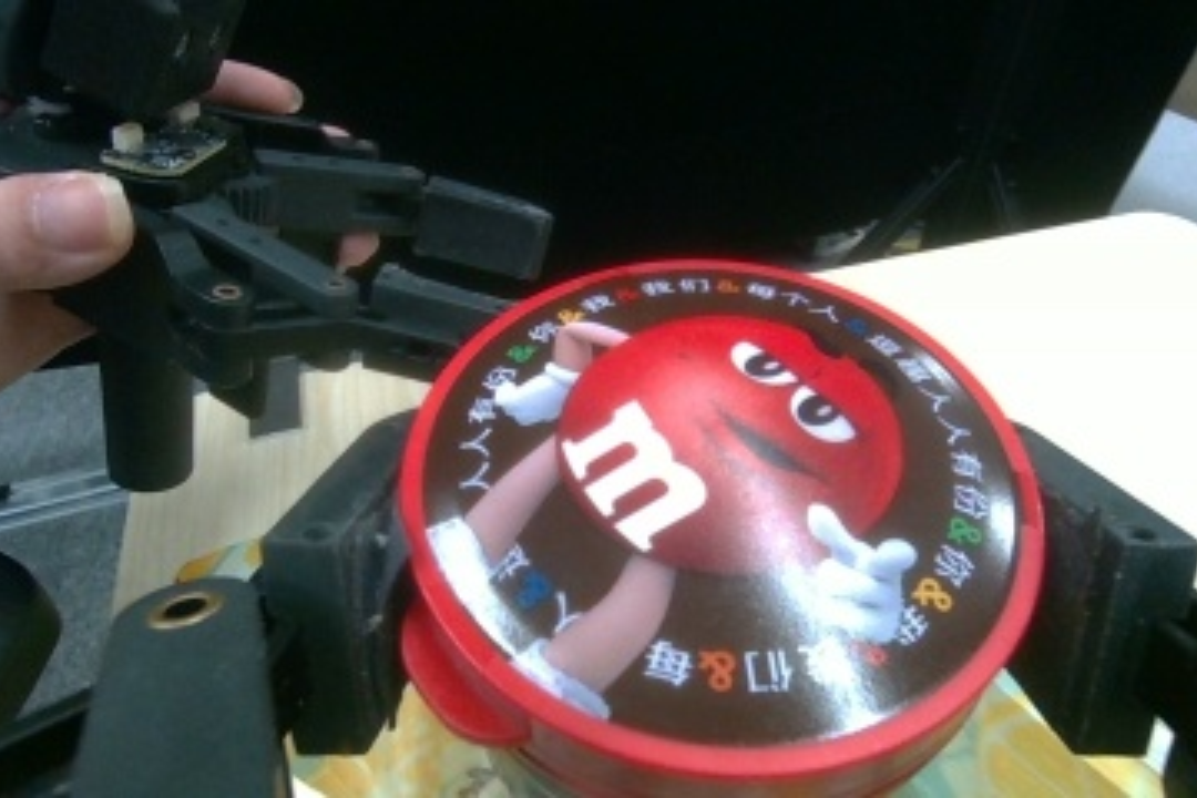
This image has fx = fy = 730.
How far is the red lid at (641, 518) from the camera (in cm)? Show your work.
Actual span: about 6.5 cm
Opposite edges: (407, 518), (1039, 518)
Span in the image = 1039 - 407 = 632 px
Distance = focal length * actual span / span in the image = 730 * 6.5 / 632 = 7.5 cm
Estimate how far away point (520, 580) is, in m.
0.069
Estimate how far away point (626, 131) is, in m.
1.056
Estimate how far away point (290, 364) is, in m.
0.331
